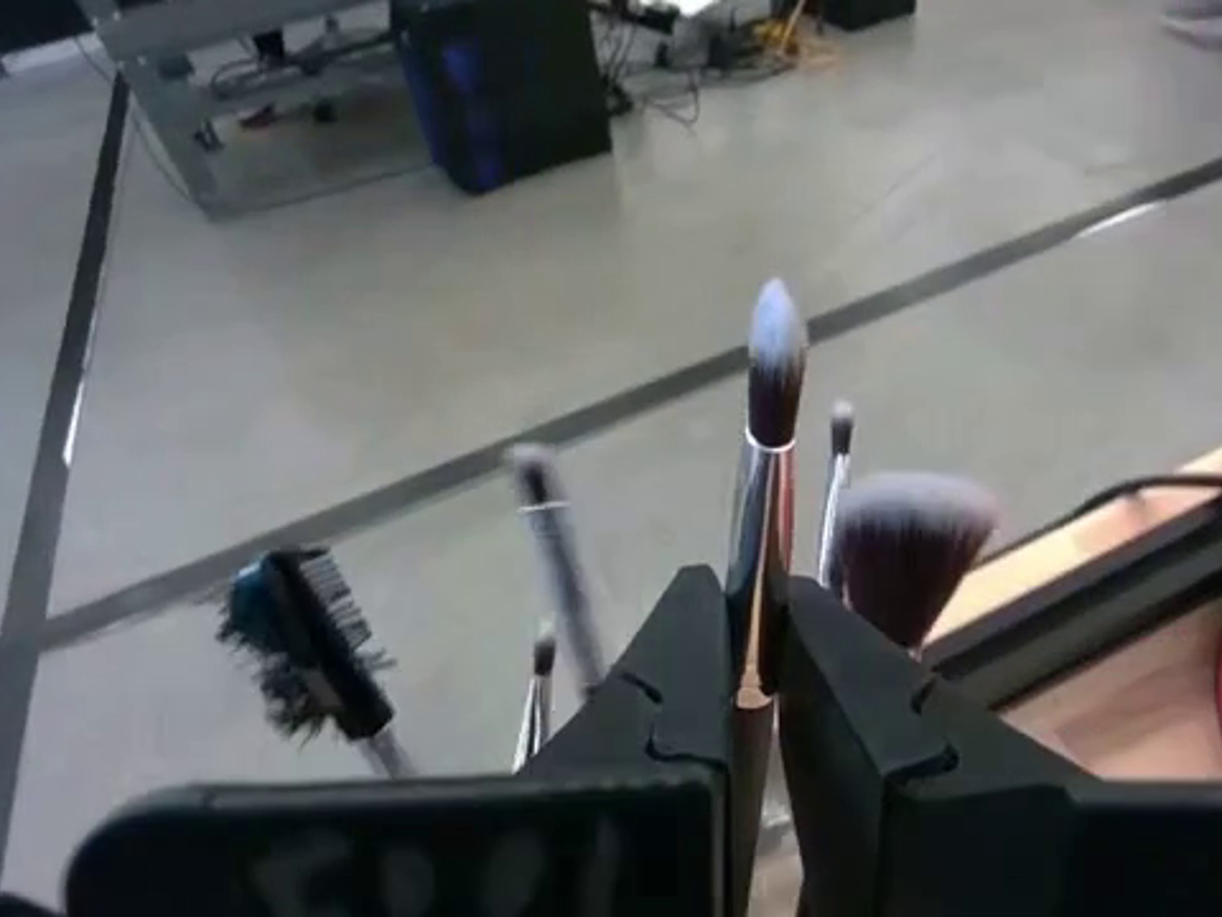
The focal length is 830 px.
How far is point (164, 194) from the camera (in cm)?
252.7
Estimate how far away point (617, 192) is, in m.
2.180
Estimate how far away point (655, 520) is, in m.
1.400
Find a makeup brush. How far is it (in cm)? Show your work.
Pixel: (912, 518)
Edges: (842, 502), (961, 580)
Size in pixels = sqrt((961 - 842)^2 + (580 - 502)^2) = 142 px
True size: about 2.1 cm
Distance from the camera = focal length * true size / size in pixels = 830 * 2.1 / 142 = 12.3 cm
